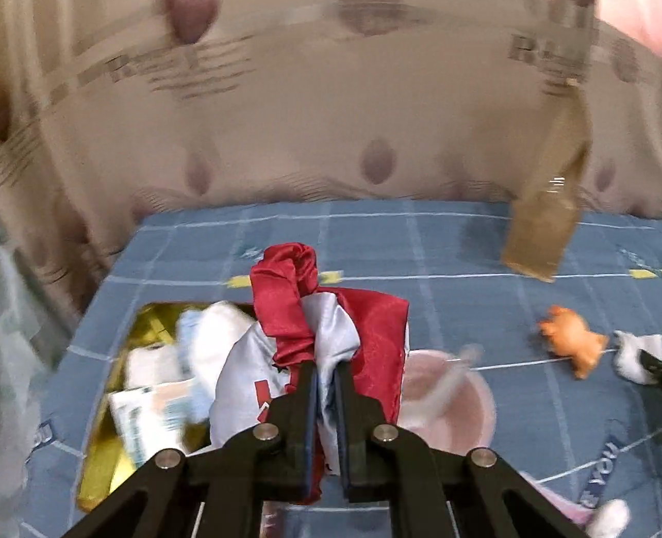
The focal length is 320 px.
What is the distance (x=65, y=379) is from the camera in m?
0.268

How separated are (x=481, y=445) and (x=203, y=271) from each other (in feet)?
1.227

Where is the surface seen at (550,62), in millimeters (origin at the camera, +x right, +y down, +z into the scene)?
(310, -294, 292)

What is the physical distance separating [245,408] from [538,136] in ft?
1.691

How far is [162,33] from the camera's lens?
0.283 meters

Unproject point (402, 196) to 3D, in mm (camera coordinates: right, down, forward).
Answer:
(114, -116, 490)

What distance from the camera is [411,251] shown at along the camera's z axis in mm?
399

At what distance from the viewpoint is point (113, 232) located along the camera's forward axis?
497 millimetres

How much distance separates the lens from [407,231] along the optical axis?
1.402ft

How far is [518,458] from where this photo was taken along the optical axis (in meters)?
0.206

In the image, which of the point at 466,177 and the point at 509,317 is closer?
the point at 509,317

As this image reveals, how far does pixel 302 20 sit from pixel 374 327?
373 mm

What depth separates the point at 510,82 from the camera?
33.1cm

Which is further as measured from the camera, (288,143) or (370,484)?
(288,143)

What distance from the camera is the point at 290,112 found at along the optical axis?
0.391 meters

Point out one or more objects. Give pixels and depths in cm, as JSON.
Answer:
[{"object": "gold-lined box", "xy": [122, 392], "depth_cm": 22.9}]

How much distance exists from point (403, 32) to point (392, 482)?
1.400 feet

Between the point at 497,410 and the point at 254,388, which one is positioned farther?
the point at 497,410
